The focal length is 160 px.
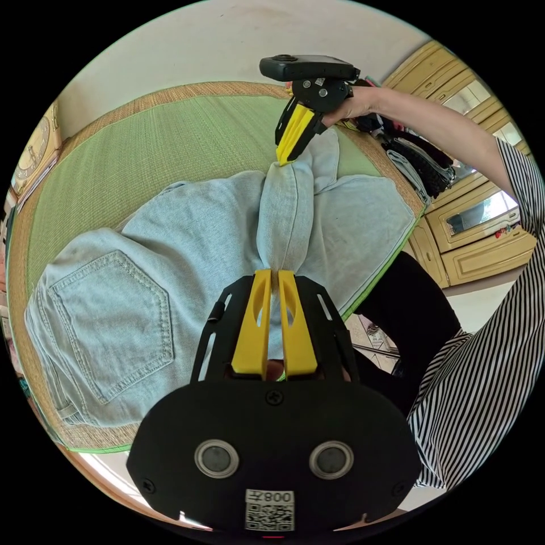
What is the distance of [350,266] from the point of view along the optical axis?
0.331 metres

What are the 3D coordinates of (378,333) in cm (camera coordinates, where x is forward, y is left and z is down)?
(115.4, -90.0, 48.3)

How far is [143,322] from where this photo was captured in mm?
182

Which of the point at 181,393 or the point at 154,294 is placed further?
the point at 154,294

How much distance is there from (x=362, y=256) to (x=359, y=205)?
17.0 centimetres

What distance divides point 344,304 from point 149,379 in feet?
1.205

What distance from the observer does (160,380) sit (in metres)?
0.171

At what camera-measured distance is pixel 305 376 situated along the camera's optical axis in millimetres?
61

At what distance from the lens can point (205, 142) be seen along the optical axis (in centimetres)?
30.3

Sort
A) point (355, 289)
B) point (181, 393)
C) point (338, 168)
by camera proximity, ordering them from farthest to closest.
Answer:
1. point (338, 168)
2. point (355, 289)
3. point (181, 393)

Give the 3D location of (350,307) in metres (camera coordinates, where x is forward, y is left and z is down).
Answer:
(0.317, -0.165, 0.064)

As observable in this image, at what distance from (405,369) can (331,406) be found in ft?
2.014

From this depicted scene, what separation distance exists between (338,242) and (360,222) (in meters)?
0.122

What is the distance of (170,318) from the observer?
0.197 metres

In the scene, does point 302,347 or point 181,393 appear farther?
point 302,347

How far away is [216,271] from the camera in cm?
22.7

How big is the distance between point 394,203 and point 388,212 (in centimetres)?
9.9

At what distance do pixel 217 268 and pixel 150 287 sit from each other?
10.8 centimetres

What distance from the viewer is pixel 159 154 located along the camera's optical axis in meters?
0.260

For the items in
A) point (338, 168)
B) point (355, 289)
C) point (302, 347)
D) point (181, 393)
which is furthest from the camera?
point (338, 168)

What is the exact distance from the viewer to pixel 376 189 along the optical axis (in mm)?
463

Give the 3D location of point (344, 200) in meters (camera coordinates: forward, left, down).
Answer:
(0.379, -0.192, -0.208)
